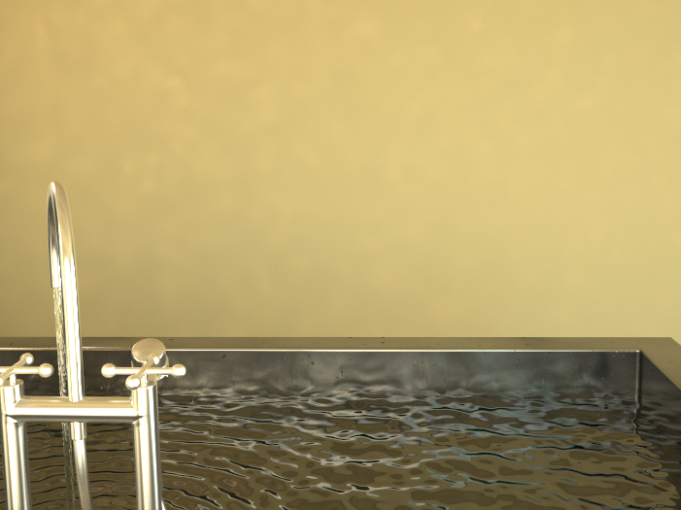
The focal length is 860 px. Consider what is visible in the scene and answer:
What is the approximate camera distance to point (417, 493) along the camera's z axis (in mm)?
1496

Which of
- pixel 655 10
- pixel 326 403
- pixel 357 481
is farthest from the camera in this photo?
pixel 655 10

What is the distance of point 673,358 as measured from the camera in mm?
1844

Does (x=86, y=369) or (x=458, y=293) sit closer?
(x=86, y=369)

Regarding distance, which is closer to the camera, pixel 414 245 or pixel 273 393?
pixel 273 393

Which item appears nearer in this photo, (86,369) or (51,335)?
(86,369)

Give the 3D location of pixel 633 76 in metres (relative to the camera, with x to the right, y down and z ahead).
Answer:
(1.38, -0.85, 4.13)

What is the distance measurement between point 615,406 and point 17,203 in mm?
3414

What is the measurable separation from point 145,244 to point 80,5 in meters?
1.25

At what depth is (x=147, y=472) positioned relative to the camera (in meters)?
1.01

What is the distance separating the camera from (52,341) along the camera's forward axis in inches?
80.3

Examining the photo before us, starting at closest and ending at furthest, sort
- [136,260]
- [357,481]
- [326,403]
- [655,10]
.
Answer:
[357,481], [326,403], [655,10], [136,260]

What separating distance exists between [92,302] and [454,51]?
224 centimetres

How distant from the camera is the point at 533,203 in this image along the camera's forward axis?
167 inches

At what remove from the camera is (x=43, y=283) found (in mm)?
4451

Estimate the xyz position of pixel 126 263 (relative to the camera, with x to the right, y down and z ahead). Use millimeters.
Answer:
(-1107, 46, 4410)

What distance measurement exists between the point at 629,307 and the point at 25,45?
3282 mm

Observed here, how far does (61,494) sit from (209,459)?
0.92 feet

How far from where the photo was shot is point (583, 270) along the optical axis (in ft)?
14.1

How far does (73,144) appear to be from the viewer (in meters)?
4.31

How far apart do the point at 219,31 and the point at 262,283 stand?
128 centimetres

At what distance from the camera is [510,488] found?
151 cm

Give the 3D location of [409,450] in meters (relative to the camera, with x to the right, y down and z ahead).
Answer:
(0.13, 0.37, 1.68)
